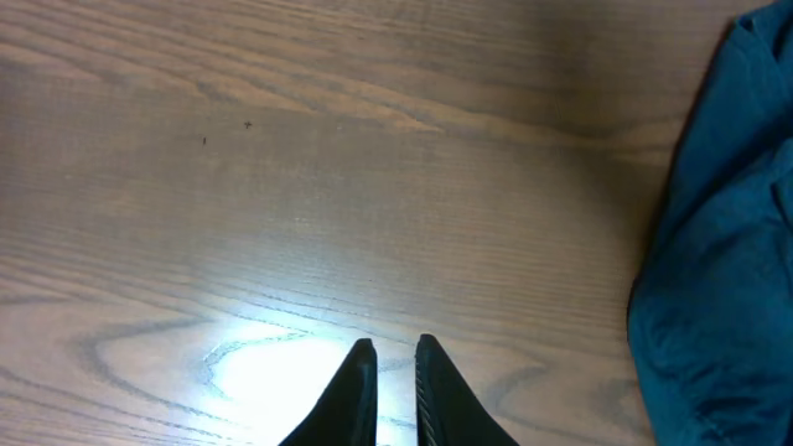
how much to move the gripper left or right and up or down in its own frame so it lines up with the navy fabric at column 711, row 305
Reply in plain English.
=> Aligning the claw with the navy fabric at column 711, row 305 in the gripper's frame takes 9.9 in right and 4.7 in down.
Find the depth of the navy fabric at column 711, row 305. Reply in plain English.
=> The navy fabric at column 711, row 305 sits 12.4 in from the camera.
